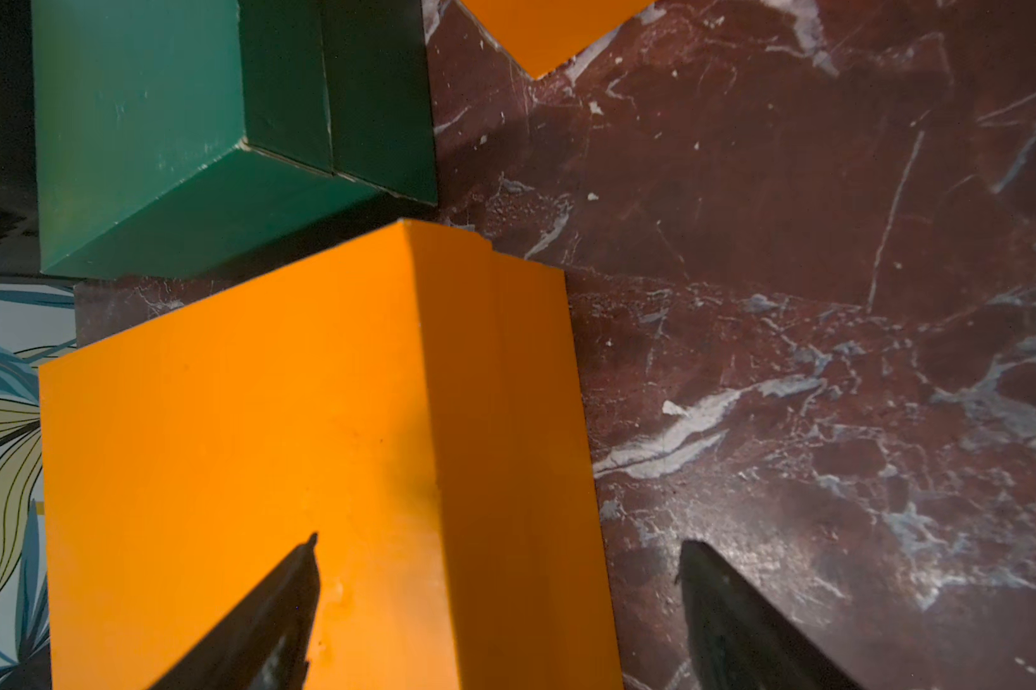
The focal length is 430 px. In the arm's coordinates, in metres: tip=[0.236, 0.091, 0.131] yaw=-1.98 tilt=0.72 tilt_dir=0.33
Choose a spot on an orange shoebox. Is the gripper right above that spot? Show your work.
Orange shoebox: pixel (354, 400)
Spot straight below the gripper: (632, 451)
Error right in the image ≈ -0.058 m
Error up in the image ≈ 0.030 m
Image right, in the arm's axes = (cos(yaw), sin(yaw)) = (cos(-1.98), sin(-1.98)) = (-0.398, -0.917)
Image up, in the arm's axes = (-sin(yaw), cos(yaw)) = (0.917, -0.398)
Move = error right · image right + error up · image up = -0.058 · (-0.398, -0.917) + 0.030 · (0.917, -0.398) = (0.051, 0.041) m
Goal = tip + move = (0.236, 0.091) + (0.051, 0.041) = (0.287, 0.132) m
Distance to move = √(0.051² + 0.041²) = 0.065 m
Lined up (within 0.02 m)? 0.065 ≥ 0.02, so no
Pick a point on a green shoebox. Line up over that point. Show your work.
Green shoebox: pixel (236, 110)
Spot straight below the gripper: (632, 451)
Error right in the image ≈ -0.115 m
Error up in the image ≈ 0.127 m
Image right, in the arm's axes = (cos(yaw), sin(yaw)) = (cos(-1.98), sin(-1.98)) = (-0.398, -0.917)
Image up, in the arm's axes = (-sin(yaw), cos(yaw)) = (0.917, -0.398)
Move = error right · image right + error up · image up = -0.115 · (-0.398, -0.917) + 0.127 · (0.917, -0.398) = (0.162, 0.055) m
Goal = tip + move = (0.236, 0.091) + (0.162, 0.055) = (0.398, 0.146) m
Distance to move = √(0.162² + 0.055²) = 0.171 m
Already lined up (within 0.02 m)? 0.171 ≥ 0.02, so no
